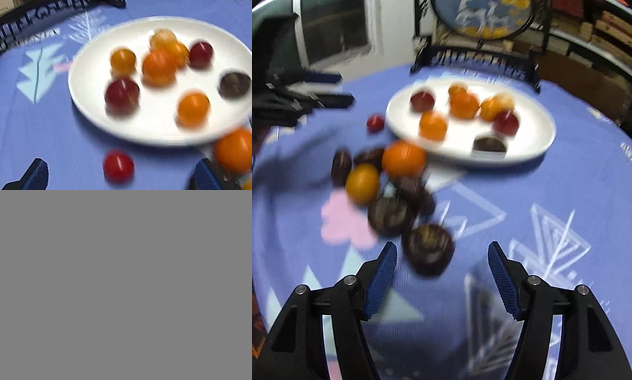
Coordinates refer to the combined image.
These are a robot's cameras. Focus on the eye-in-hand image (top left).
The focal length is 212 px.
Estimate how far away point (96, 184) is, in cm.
19.5
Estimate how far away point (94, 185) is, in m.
0.195
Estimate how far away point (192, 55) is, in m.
0.271
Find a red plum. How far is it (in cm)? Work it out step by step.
Position in the image: (118, 166)
Edges: (102, 167), (134, 167)
Span in the image = 134 - 102 = 32 px
Physical span ≈ 2.9 cm
Distance = focal length × physical span / span in the image = 212 × 2.9 / 32 = 19.2 cm
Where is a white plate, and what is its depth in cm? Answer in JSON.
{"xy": [86, 100], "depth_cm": 24.8}
